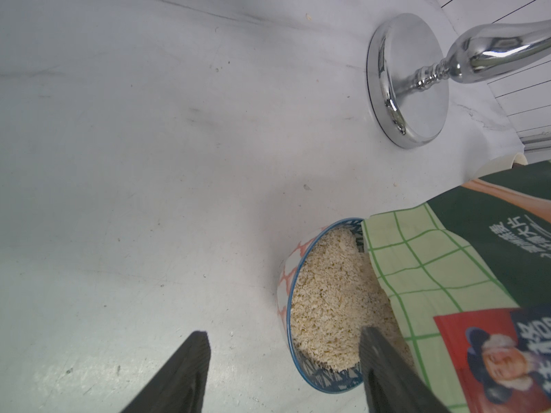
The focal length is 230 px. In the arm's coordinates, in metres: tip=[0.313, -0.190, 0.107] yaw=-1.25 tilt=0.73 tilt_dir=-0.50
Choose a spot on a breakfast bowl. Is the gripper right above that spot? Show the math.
Breakfast bowl: at (326, 380)
Going straight down, the gripper lands at: (204, 280)
Error right in the picture ≈ 0.072 m
Error up in the picture ≈ -0.066 m
Picture right, in the arm's axes = (cos(yaw), sin(yaw)) = (cos(-1.25), sin(-1.25)) = (0.315, -0.949)
Picture up, in the arm's axes = (-sin(yaw), cos(yaw)) = (0.949, 0.315)
Move = error right × picture right + error up × picture up = 0.072 × (0.315, -0.949) + (-0.066) × (0.949, 0.315) = (-0.040, -0.089) m
Target = tip + move = (0.313, -0.190) + (-0.040, -0.089) = (0.273, -0.279) m
Distance to move = √((-0.040)² + (-0.089)²) = 0.098 m
Lined up (within 0.02 m)? 0.098 ≥ 0.02, so no
